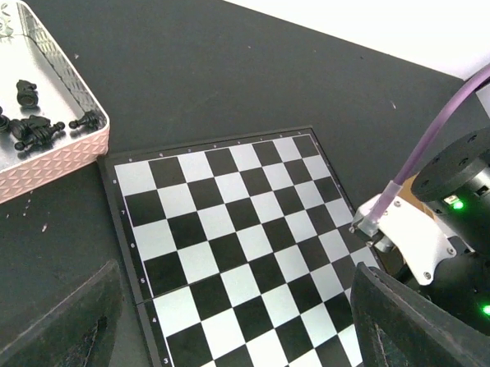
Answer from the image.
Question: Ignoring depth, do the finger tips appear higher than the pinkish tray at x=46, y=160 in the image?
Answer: No.

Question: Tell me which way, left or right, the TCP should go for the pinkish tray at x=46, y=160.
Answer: Left.

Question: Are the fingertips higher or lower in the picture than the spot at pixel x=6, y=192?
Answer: Lower.

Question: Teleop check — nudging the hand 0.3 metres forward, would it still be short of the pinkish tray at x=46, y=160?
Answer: No.

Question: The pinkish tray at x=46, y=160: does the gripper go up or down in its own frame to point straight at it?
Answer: Down.

